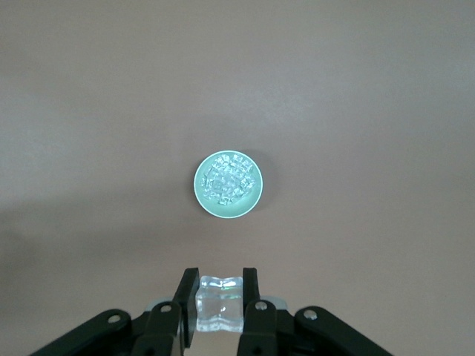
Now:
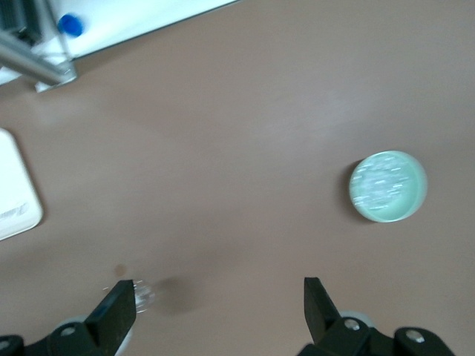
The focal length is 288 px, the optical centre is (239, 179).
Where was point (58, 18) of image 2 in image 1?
out of view
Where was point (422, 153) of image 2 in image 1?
[277, 160]
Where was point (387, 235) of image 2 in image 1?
[230, 230]
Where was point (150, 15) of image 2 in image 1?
out of view
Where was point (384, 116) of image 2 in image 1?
[248, 117]
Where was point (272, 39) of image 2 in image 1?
[152, 16]
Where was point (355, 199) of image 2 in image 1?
[196, 191]
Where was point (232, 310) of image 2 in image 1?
[73, 272]
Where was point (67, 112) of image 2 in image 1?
out of view
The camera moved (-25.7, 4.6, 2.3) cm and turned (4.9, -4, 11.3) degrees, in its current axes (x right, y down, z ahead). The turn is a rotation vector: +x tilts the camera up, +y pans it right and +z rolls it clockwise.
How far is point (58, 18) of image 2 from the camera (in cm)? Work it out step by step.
Match in image 1: out of view, so can't triangulate
Depth ≈ 58.4 cm
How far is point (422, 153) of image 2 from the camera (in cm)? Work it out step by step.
Match in image 1: (277, 160)
Lens distortion: small
Without the rotation = (277, 160) rotated by (-4.9, 4, -11.3) degrees = (295, 175)
Shift in x = 295 − 422 = -127 px
Pixels from centre = 295 − 239 = 56 px
Depth = (focal length × move right − pixels from centre × move ahead) / shift = (288 × (-25.7) − 56 × 2.3) / (-127) = (-7401.6 − 128.8) / (-127) = -7530.4 / (-127) = 59.3 cm
